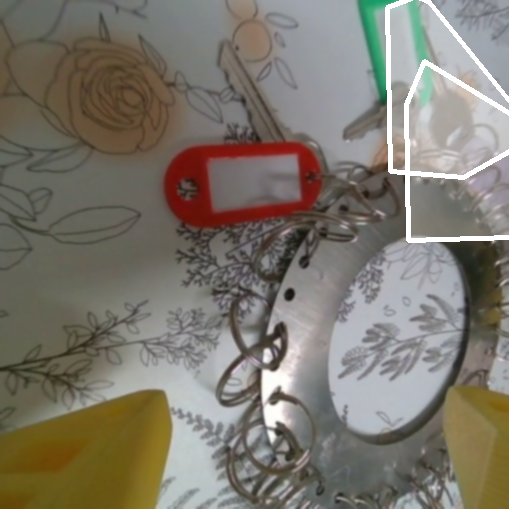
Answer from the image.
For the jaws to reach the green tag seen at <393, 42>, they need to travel 31 mm right, 76 mm up and 96 mm forward.
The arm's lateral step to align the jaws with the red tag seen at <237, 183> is 19 mm left.
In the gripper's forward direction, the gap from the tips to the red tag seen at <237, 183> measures 44 mm.
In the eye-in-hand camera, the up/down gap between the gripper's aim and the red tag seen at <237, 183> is 39 mm up.
